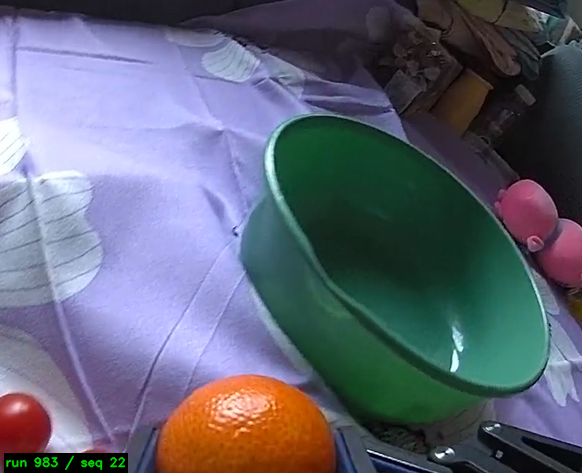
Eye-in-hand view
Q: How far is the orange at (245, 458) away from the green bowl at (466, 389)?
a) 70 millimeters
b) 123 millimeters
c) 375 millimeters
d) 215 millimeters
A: b
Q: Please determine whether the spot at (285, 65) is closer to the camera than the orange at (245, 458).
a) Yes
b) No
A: b
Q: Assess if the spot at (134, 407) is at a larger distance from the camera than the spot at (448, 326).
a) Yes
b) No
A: b
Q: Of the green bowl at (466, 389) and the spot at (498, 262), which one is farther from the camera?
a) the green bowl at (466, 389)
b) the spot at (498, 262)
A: b
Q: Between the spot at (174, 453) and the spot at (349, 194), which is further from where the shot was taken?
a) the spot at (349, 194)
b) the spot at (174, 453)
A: a
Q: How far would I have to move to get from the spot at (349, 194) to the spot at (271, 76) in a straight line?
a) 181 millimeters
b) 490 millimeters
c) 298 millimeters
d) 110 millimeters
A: a
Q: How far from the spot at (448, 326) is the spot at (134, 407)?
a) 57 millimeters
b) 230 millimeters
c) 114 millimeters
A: b
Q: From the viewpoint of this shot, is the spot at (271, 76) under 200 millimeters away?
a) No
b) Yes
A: a
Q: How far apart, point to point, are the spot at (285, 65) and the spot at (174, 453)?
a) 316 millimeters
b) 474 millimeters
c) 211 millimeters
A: b
